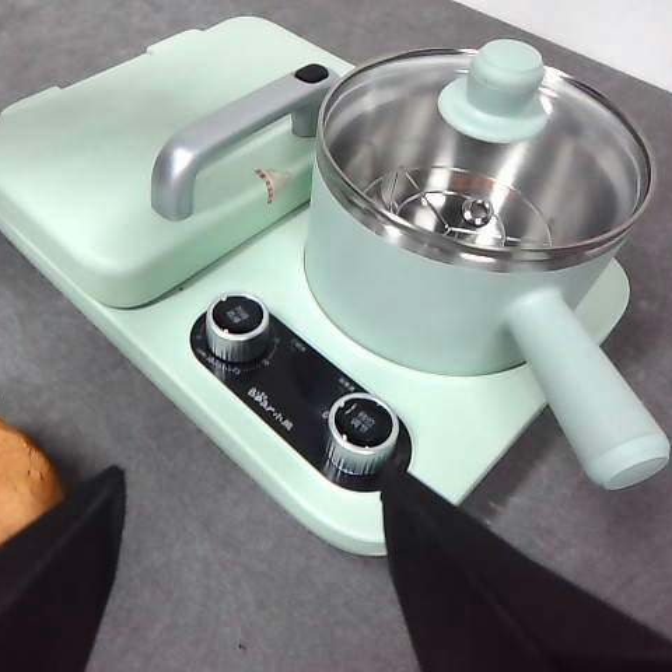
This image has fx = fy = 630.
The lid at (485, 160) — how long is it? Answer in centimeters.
15.4 cm
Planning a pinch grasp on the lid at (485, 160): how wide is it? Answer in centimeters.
9.8 cm
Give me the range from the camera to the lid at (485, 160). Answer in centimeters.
33.4 cm
